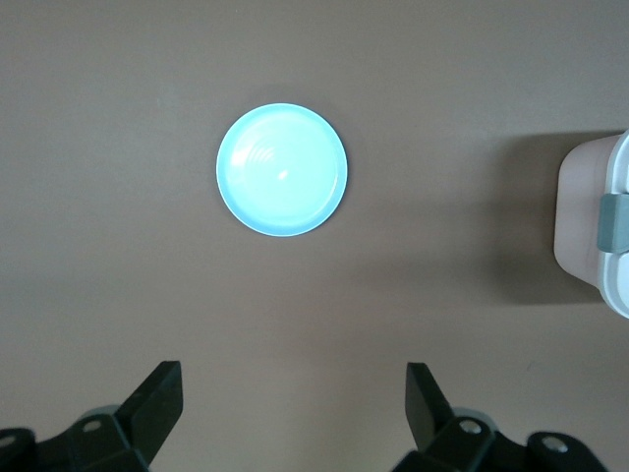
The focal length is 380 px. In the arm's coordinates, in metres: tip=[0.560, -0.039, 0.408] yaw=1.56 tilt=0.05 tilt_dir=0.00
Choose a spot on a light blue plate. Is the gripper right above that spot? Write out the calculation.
Light blue plate: pixel (282, 161)
Going straight down, the gripper lands at: (310, 244)
Error right in the image ≈ -0.038 m
Error up in the image ≈ 0.124 m
Image right, in the arm's axes = (cos(yaw), sin(yaw)) = (cos(1.56), sin(1.56)) = (0.011, 1.000)
Image up, in the arm's axes = (-sin(yaw), cos(yaw)) = (-1.000, 0.011)
Move = error right × image right + error up × image up = -0.038 × (0.011, 1.000) + 0.124 × (-1.000, 0.011) = (-0.124, -0.037) m
Target = tip + move = (0.560, -0.039) + (-0.124, -0.037) = (0.436, -0.076) m
Distance to move = √((-0.124)² + (-0.037)²) = 0.129 m
Lined up (within 0.02 m)? 0.129 ≥ 0.02, so no
